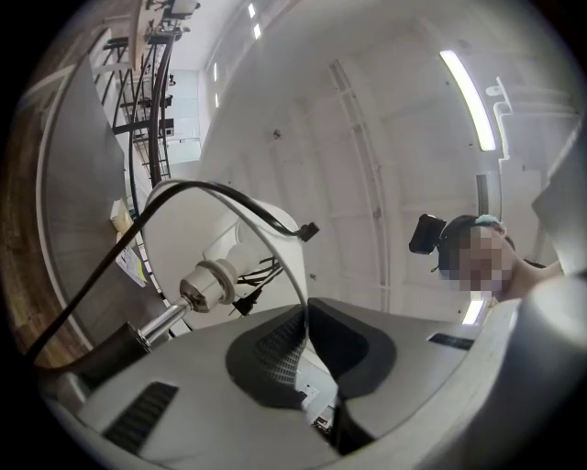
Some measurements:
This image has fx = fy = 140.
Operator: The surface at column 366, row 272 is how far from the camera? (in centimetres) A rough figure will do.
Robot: About 250 centimetres
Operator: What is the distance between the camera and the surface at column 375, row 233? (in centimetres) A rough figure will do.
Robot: About 216 centimetres
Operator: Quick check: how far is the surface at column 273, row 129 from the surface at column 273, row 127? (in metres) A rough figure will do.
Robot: About 0.06 metres
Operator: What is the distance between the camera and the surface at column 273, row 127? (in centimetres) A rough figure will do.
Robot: About 273 centimetres
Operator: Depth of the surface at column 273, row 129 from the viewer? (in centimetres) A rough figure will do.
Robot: About 277 centimetres
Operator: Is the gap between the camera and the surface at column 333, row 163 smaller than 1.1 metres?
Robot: No
